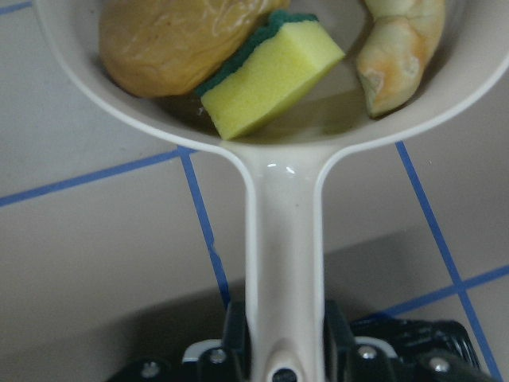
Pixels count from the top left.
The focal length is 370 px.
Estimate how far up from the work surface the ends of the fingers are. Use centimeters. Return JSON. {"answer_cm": 22.5}
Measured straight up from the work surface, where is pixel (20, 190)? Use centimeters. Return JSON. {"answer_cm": 0.0}
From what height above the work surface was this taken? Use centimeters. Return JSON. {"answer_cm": 39.4}
